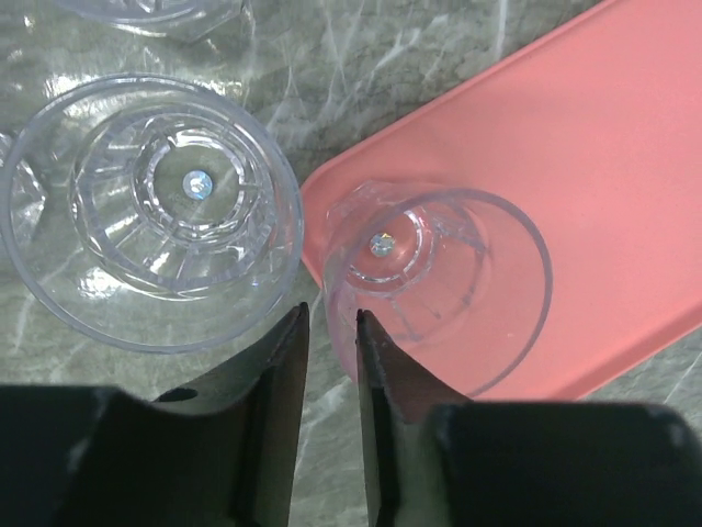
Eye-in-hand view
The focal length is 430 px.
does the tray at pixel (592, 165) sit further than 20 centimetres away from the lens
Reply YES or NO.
YES.
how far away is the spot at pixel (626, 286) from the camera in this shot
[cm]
27.9 centimetres.
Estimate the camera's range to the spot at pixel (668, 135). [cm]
24.8 centimetres.
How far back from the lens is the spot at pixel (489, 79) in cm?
21.6 centimetres.
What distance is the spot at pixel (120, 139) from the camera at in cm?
19.4 centimetres.
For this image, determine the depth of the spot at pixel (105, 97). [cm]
18.8 centimetres.
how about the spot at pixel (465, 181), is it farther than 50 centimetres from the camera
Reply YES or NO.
NO.
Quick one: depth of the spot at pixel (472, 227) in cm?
23.7 centimetres.
